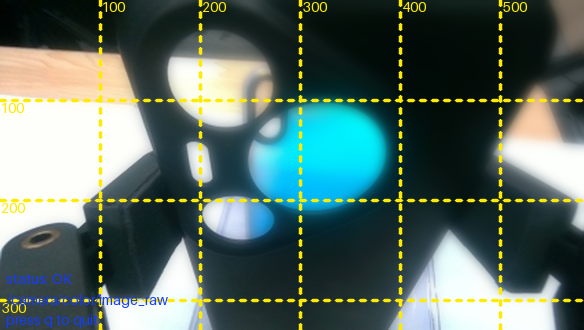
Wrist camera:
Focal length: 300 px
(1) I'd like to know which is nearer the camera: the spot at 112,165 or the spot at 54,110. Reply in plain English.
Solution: Of the spot at 112,165 and the spot at 54,110, the one in front from the camera's view is the spot at 112,165.
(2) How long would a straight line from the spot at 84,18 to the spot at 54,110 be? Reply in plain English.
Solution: As the crow flies, the spot at 84,18 to the spot at 54,110 is 46.5 inches.
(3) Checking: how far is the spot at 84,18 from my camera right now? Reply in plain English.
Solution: Seen from the camera, the spot at 84,18 lies at a depth of 46.7 inches.
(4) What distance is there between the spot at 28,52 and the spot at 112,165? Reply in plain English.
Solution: The 3D distance between the spot at 28,52 and the spot at 112,165 comes to 11.1 inches.
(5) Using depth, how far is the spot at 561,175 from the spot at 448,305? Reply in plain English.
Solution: The spot at 448,305 lies at a distance from the spot at 561,175 of about 5.8 inches.
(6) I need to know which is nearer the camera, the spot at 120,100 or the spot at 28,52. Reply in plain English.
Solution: Measured from the camera, the closer of the spot at 120,100 and the spot at 28,52 is the spot at 120,100.
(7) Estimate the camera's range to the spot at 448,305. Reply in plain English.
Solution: The camera sees the spot at 448,305 at a depth of 7.2 inches.
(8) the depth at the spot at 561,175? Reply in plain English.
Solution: The scene depth at the spot at 561,175 is 9.1 inches.
